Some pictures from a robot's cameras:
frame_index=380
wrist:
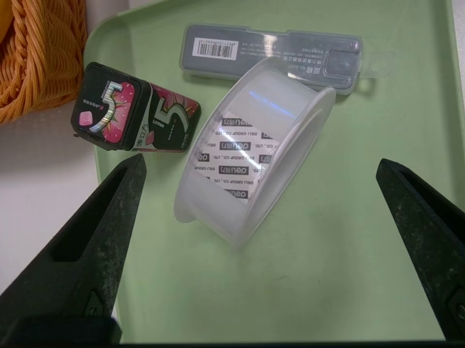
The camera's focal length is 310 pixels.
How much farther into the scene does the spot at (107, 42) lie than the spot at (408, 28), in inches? My estimate is 3.1 inches.
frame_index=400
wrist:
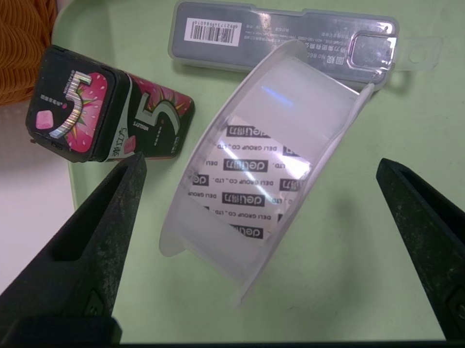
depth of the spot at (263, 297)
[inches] About 7.8 inches from the camera.
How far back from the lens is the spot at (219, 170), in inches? Roughly 3.9 inches from the viewpoint.
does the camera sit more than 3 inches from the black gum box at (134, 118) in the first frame yes
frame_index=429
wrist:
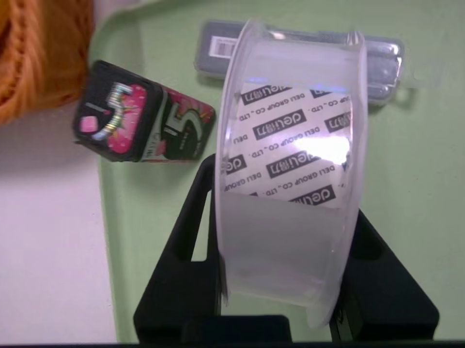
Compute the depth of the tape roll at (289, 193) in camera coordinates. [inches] Maybe 3.0 inches.
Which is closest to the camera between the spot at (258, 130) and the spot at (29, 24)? The spot at (258, 130) is closer.
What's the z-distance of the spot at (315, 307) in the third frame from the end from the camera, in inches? Somewhere near 8.8 inches.
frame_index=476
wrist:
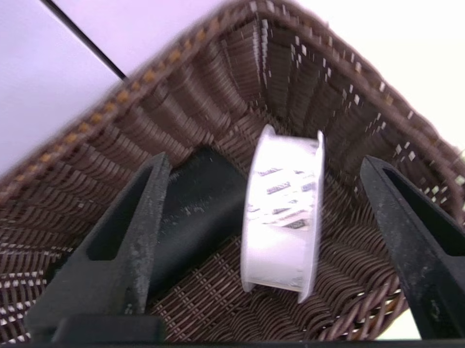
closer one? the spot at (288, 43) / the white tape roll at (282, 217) The white tape roll at (282, 217) is closer to the camera.
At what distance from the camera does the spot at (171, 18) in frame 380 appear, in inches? 9.9 inches, roughly.
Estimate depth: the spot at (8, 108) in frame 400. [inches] The camera is 10.2 inches from the spot at (8, 108) in frame 400.
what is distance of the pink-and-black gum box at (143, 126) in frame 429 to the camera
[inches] The pink-and-black gum box at (143, 126) in frame 429 sits about 6.0 inches away.
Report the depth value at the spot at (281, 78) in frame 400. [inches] Close to 3.9 inches.
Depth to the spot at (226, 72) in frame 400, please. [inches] Around 7.7 inches.
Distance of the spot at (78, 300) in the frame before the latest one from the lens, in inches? The spot at (78, 300) in the frame before the latest one sits about 11.0 inches away.
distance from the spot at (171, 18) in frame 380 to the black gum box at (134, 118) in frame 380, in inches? It comes to 4.8 inches.
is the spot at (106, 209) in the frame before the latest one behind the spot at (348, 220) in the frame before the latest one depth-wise yes
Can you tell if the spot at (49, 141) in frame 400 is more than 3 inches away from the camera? yes
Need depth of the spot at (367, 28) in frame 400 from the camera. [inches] Around 6.2 inches.
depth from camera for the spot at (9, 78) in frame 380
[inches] Approximately 11.7 inches.
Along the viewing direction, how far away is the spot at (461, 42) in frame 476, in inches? Approximately 11.1 inches.
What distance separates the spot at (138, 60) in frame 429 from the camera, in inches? Around 9.7 inches.
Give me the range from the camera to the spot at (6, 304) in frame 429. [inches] I'd say 12.2 inches.
